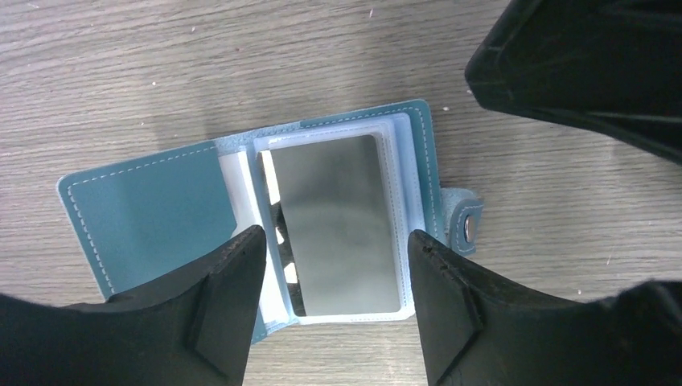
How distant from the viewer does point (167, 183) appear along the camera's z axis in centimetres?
14.1

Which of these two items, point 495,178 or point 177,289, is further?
point 495,178

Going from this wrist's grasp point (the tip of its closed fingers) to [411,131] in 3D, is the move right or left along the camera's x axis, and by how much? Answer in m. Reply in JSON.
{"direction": "right", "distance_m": 0.032}

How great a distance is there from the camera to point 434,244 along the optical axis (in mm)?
119

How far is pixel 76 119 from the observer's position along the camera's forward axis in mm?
176

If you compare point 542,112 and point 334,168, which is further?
point 334,168

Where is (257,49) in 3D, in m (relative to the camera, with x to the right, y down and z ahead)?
(-0.037, -0.065, 0.154)

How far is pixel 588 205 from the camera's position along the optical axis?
0.15m

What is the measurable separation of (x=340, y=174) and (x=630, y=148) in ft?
0.41

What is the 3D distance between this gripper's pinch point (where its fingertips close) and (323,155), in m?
0.04

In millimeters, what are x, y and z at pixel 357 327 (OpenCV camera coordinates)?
(9, 72, 189)

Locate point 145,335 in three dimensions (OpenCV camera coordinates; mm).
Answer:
(-33, 24, 59)

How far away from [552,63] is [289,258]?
135 mm

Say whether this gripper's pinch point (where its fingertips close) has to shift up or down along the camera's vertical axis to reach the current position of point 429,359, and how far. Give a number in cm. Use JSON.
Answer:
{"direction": "down", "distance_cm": 3.6}

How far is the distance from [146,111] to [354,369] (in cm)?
17.7

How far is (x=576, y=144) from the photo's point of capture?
0.485ft

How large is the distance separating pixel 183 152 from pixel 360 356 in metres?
0.14

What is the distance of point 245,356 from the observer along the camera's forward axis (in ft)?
0.39

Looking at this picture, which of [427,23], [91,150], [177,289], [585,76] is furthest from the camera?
[91,150]

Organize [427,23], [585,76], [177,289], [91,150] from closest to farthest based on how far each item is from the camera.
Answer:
[585,76] < [177,289] < [427,23] < [91,150]

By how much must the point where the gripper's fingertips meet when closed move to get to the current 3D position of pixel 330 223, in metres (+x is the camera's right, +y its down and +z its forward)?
(-0.002, -0.005, 0.007)

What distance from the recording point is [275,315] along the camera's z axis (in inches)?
7.08

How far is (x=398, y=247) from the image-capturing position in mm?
156

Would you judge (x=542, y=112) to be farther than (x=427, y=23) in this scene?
No

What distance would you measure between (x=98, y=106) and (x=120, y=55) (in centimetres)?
2.9

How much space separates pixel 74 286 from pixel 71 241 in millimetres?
31

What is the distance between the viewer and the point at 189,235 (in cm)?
14.9
